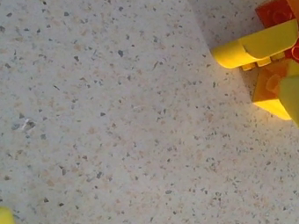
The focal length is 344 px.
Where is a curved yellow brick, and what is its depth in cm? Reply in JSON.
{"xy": [258, 47], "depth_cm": 23.1}
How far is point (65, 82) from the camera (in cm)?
19.3
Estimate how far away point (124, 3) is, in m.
0.218
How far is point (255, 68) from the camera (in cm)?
26.8
